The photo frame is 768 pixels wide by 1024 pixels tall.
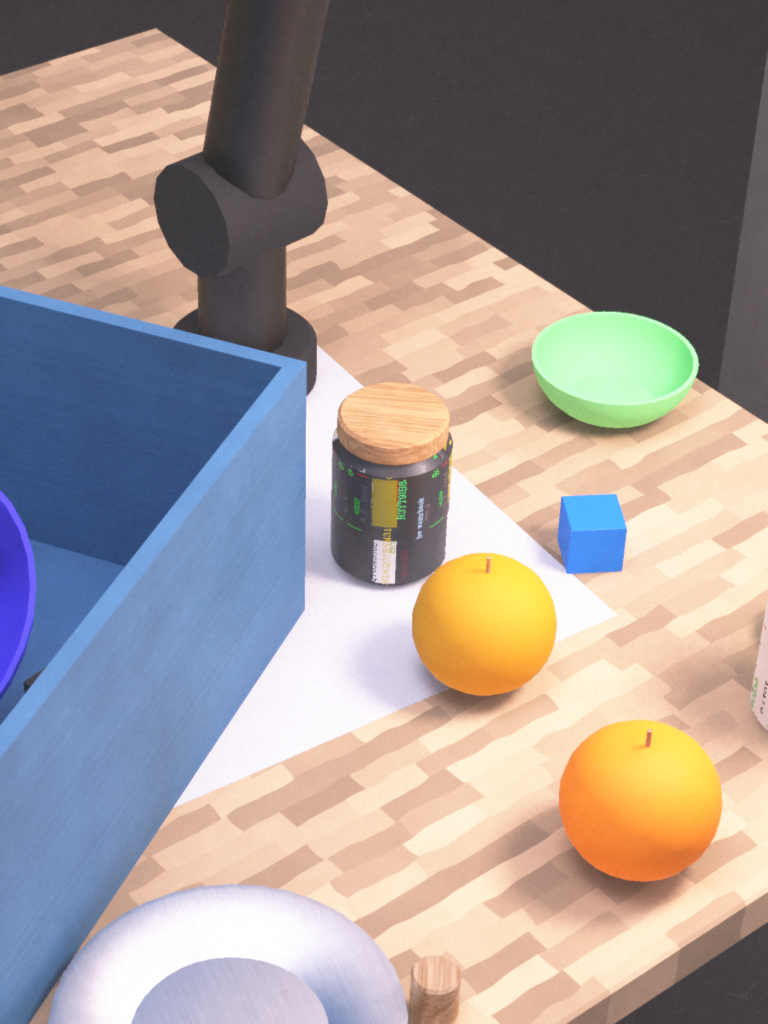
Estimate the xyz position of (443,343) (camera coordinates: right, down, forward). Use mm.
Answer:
(40, -113, 1467)

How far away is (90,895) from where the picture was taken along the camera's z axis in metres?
1.044

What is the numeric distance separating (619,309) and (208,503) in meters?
1.796

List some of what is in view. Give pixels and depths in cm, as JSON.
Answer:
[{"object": "cylinder", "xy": [434, 990], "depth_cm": 99.8}, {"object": "jar", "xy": [390, 483], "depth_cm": 121.3}]

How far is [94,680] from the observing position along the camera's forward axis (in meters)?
0.982

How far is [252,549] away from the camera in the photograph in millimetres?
1137

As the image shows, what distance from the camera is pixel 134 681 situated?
1.028m

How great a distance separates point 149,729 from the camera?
106.2 centimetres

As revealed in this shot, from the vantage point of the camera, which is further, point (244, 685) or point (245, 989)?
point (244, 685)

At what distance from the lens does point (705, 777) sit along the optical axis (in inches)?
41.80

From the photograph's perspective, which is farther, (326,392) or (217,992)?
(326,392)

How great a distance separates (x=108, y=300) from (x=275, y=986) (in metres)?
0.612

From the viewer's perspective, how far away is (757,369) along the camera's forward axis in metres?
1.988

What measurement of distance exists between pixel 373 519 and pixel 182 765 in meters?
0.193

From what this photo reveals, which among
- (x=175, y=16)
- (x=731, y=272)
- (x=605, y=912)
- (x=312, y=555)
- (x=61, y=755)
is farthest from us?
(x=175, y=16)

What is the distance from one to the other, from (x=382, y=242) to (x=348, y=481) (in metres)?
0.386

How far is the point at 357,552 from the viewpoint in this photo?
1.250 metres

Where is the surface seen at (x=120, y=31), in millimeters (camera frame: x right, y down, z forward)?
(-407, -741, 3383)
